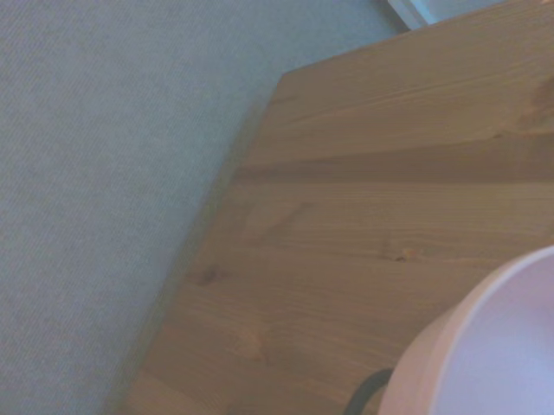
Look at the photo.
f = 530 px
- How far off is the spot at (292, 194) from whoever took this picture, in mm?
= 490
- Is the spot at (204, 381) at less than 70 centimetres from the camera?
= Yes.
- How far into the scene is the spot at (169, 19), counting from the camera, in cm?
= 61.0
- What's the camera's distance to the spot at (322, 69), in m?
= 0.574
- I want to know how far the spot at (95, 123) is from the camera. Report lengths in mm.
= 568
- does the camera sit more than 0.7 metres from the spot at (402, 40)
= No.
